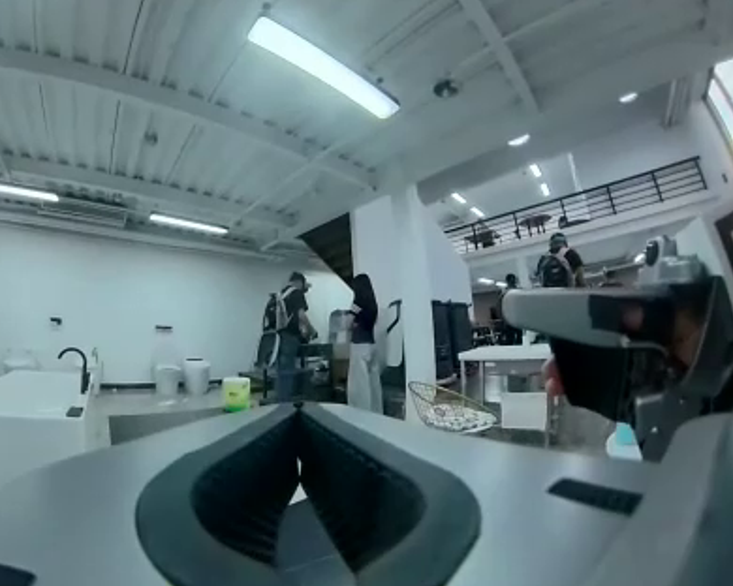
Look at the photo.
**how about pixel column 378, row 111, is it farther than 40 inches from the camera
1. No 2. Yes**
2

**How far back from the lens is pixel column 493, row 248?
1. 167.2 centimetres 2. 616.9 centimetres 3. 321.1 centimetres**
2

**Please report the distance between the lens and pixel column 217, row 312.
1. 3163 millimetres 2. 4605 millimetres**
2

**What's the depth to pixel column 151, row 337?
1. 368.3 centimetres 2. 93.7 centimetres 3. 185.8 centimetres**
1

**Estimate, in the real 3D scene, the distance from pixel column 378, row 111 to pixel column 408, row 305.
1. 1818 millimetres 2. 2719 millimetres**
1

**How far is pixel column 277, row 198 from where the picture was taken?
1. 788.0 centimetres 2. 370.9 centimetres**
2

